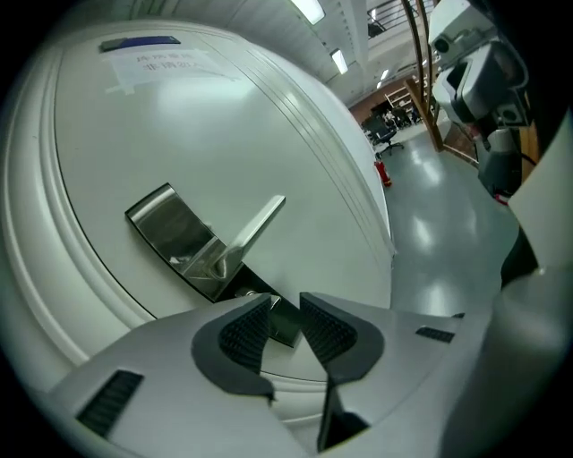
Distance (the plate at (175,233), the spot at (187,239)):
0.017 m
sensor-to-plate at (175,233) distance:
0.136 m
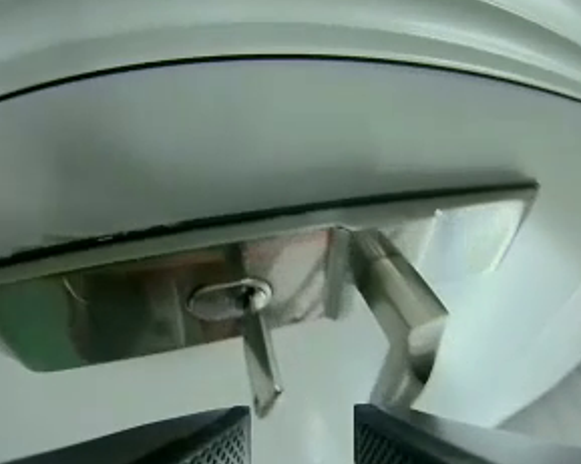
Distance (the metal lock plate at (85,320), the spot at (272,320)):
0.087 m
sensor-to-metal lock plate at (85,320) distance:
0.117 m
